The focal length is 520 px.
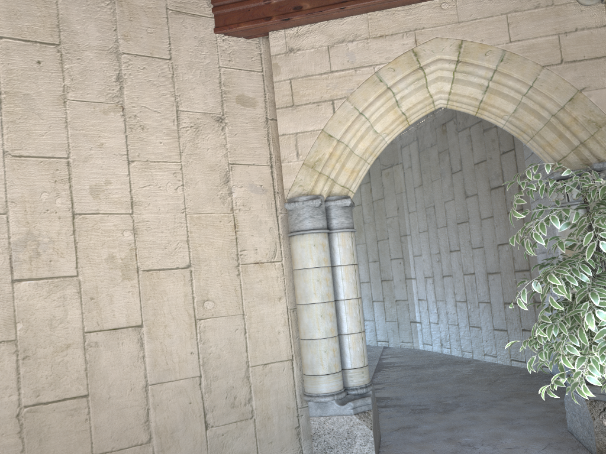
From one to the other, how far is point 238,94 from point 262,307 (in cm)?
147

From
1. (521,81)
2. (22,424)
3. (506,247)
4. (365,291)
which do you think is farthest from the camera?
(365,291)

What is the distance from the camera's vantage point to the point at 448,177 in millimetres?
7021

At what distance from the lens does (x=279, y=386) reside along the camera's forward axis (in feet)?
11.6

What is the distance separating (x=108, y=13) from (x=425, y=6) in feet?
6.56

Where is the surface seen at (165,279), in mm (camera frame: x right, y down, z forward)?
(-840, 171, 3216)

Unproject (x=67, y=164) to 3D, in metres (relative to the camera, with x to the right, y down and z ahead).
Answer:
(-1.35, -0.50, 3.00)

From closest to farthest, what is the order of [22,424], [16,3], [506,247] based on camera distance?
[22,424], [16,3], [506,247]

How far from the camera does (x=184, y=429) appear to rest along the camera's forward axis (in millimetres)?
3182

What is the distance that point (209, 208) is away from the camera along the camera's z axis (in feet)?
11.2

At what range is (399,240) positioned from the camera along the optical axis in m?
8.37

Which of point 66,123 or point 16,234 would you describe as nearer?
point 16,234

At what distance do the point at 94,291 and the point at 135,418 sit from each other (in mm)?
775

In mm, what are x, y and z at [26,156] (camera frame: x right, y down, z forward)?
(-1527, -525, 2894)

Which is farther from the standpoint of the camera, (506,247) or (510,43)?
(506,247)

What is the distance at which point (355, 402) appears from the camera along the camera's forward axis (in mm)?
3358

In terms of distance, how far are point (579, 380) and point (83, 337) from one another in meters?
2.49

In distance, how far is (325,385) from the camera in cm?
338

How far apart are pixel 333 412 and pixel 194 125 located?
207 centimetres

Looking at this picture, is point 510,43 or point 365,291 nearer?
point 510,43

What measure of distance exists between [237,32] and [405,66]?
1157 millimetres

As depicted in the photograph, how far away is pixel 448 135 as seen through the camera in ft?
22.8

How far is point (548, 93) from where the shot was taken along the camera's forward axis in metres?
3.24
